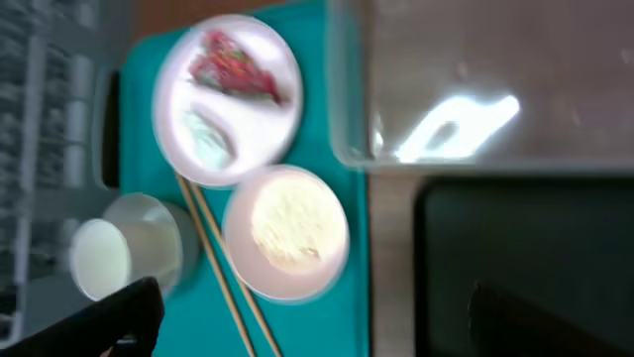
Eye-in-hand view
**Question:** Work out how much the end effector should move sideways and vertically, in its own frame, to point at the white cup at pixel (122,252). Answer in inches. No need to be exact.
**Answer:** The alignment correction needed for the white cup at pixel (122,252) in the tool frame is 7 in to the left and 5 in down.

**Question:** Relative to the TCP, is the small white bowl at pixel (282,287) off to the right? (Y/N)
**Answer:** N

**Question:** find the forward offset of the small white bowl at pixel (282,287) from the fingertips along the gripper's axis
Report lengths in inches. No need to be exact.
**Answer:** Still 6 in.

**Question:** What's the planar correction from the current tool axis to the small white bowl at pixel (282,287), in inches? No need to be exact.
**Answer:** Shift 1 in to the left and 6 in down.

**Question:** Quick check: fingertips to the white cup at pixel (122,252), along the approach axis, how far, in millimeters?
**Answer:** 167 mm in the pointing direction.

